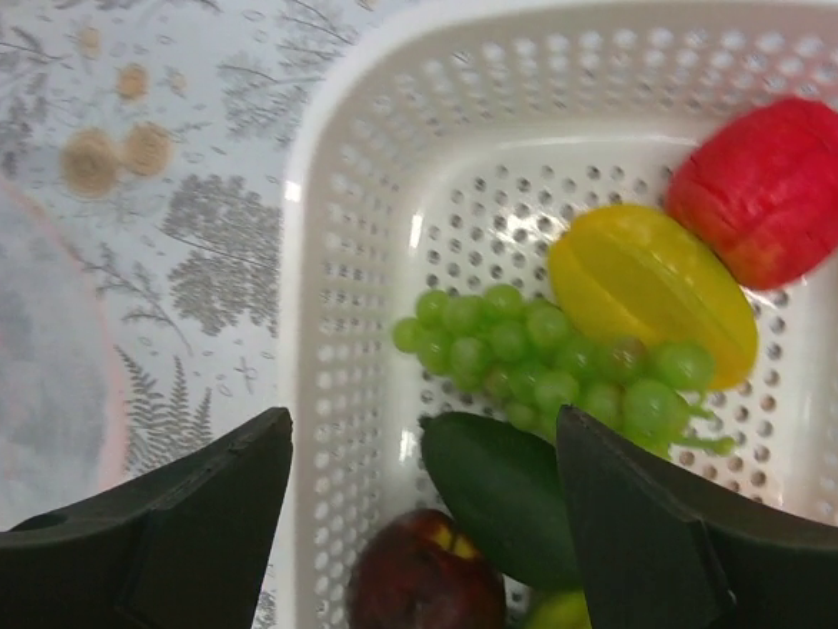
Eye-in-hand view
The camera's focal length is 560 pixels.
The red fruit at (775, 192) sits fourteen centimetres from the gripper's fingertips.
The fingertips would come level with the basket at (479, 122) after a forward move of sixteen centimetres.
